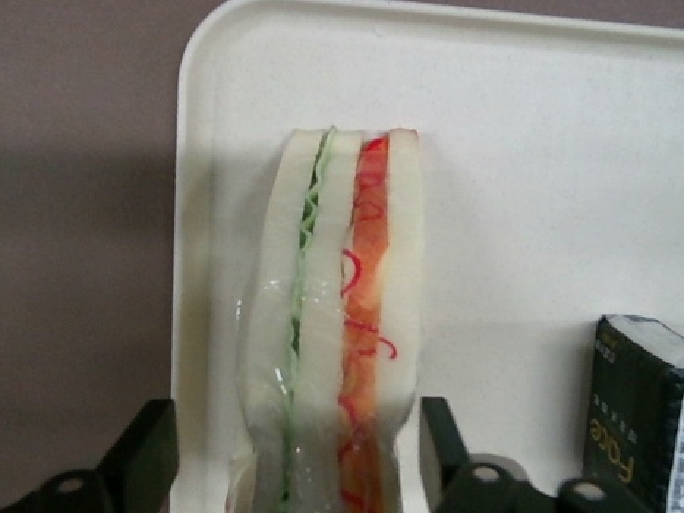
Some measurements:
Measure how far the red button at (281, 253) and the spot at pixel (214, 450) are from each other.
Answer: can't see any red button
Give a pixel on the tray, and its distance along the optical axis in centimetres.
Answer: (547, 166), 21.8 centimetres
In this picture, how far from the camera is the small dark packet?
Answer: 18.2 centimetres
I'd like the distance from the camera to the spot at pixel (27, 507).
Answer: 10.8 centimetres
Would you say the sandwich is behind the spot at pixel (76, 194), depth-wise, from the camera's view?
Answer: no
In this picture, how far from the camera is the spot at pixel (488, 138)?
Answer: 21.7 centimetres
